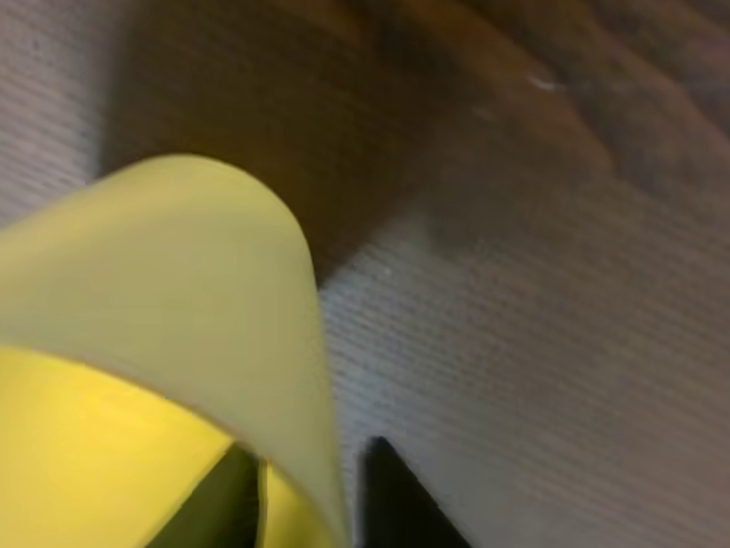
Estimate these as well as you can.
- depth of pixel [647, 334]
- 14.7 centimeters.
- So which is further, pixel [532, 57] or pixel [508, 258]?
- Pixel [508, 258].
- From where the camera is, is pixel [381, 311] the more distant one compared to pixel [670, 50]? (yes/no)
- Yes.
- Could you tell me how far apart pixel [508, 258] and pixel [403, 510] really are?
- 8.1 centimeters.
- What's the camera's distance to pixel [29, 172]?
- 12.2 centimeters.
